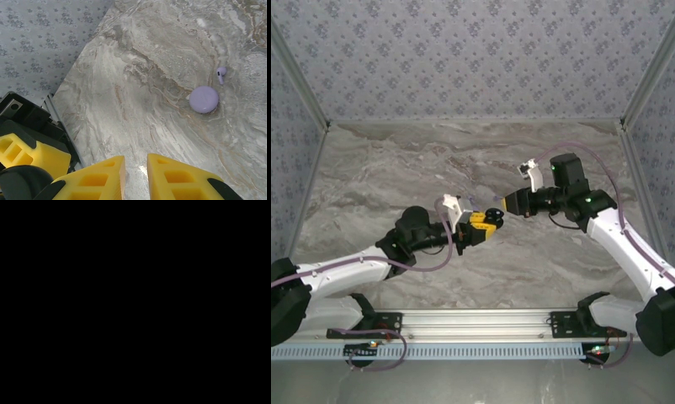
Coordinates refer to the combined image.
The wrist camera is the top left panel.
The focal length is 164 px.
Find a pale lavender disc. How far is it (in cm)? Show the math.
Position in the image: (203, 99)
Endpoints: (193, 110), (214, 89)
Size in the image = √((214 − 193)² + (110 − 89)²) = 30 px
Real size ≈ 4.9 cm
Distance from the camera = focal length × real size ÷ size in the image = 164 × 4.9 ÷ 30 = 26.8 cm
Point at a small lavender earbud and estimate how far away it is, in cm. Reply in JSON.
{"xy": [221, 75], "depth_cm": 28.5}
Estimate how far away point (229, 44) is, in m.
0.305
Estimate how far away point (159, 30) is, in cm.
43.5
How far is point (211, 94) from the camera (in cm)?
27.7
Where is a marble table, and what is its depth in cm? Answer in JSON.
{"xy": [137, 83], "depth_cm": 41.7}
